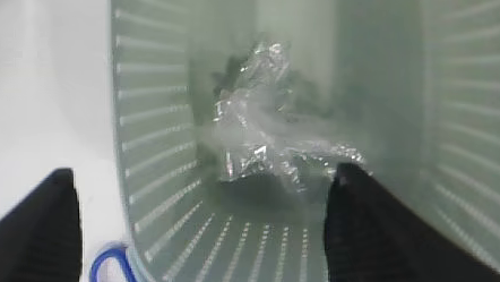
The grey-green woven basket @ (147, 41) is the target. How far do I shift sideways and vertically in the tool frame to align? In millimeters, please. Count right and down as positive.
[-22, 26]
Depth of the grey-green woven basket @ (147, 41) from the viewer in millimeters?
266
